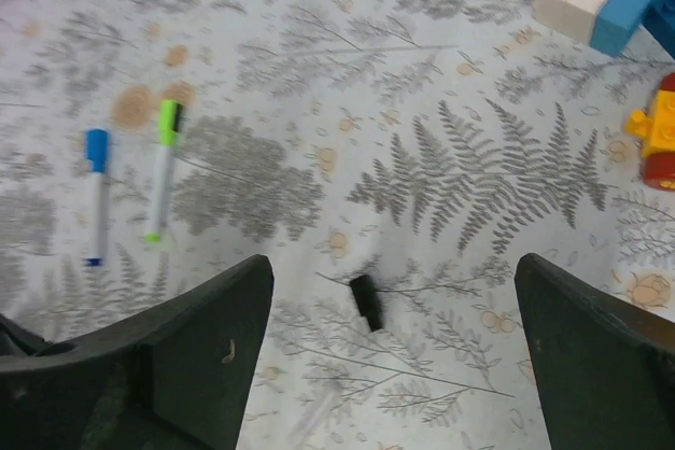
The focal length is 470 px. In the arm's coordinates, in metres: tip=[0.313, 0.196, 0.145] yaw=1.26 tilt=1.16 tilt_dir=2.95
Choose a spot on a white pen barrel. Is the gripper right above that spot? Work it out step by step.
White pen barrel: pixel (164, 151)
Where the gripper would land: (457, 297)
Gap right in the picture ~ -0.211 m
Gap up in the picture ~ 0.111 m
Picture right, in the arm's axes = (cos(yaw), sin(yaw)) = (cos(1.26), sin(1.26)) = (0.306, 0.952)
Picture up, in the arm's axes = (-sin(yaw), cos(yaw)) = (-0.952, 0.306)
Move = gap right * picture right + gap up * picture up = -0.211 * (0.306, 0.952) + 0.111 * (-0.952, 0.306) = (-0.170, -0.167) m
Target = tip + move = (0.313, 0.196) + (-0.170, -0.167) = (0.143, 0.029) m
Distance to move = sqrt((-0.170)**2 + (-0.167)**2) = 0.238 m
Lined up (within 0.02 m)? 0.238 >= 0.02, so no
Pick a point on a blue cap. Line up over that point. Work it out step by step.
Blue cap: pixel (97, 137)
Where the gripper would land: (457, 297)
Gap right in the picture ~ -0.271 m
Gap up in the picture ~ 0.127 m
Picture right, in the arm's axes = (cos(yaw), sin(yaw)) = (cos(1.26), sin(1.26)) = (0.306, 0.952)
Picture up, in the arm's axes = (-sin(yaw), cos(yaw)) = (-0.952, 0.306)
Move = gap right * picture right + gap up * picture up = -0.271 * (0.306, 0.952) + 0.127 * (-0.952, 0.306) = (-0.204, -0.219) m
Target = tip + move = (0.313, 0.196) + (-0.204, -0.219) = (0.109, -0.023) m
Distance to move = sqrt((-0.204)**2 + (-0.219)**2) = 0.299 m
Lined up already (within 0.02 m)? 0.299 >= 0.02, so no
